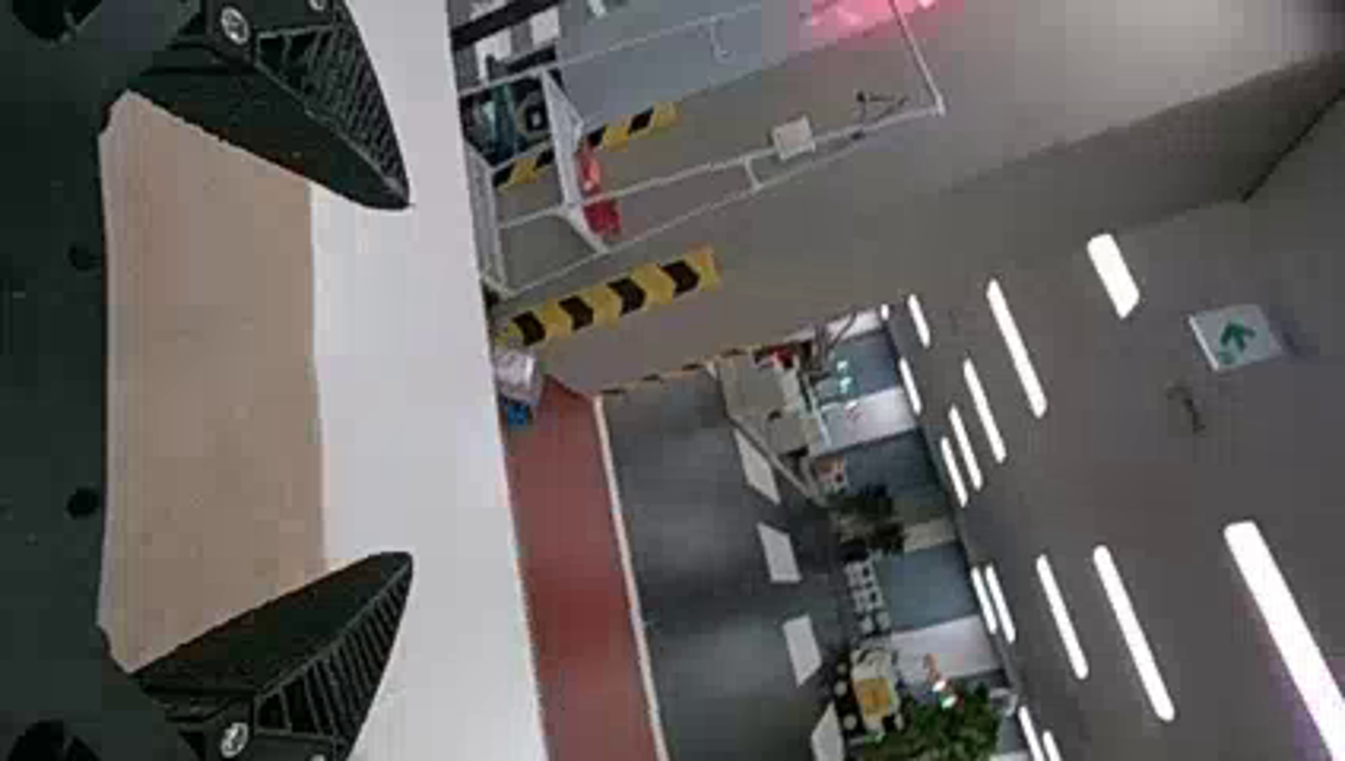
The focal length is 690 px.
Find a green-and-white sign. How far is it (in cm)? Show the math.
Pixel: (1235, 337)
Edges: (1229, 308), (1244, 363)
Apparent size = sqrt((1244 - 1229)**2 + (363 - 308)**2) = 57 px
Real size ~ 21.5 cm
Depth = focal length * real size / apparent size = 690 * 21.5 / 57 = 260.3 cm
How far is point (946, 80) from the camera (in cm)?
215.7
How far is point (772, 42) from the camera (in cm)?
238.9
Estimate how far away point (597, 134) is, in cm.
252.6
